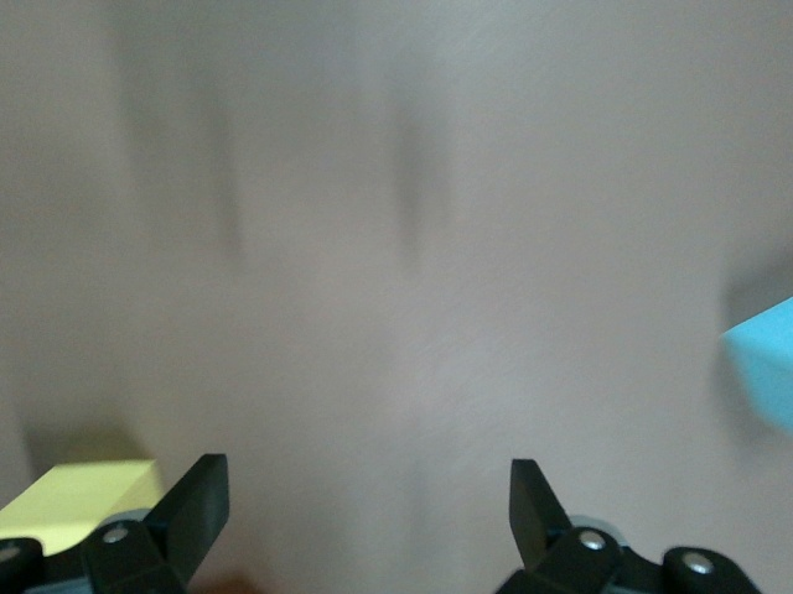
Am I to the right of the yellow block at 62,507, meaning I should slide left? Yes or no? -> Yes
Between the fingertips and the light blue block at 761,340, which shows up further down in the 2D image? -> The fingertips
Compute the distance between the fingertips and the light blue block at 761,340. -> 22.6cm
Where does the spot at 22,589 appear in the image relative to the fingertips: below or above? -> Below
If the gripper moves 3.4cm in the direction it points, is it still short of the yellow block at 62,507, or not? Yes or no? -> Yes
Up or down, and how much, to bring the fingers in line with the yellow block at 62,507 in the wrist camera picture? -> 5.2cm down
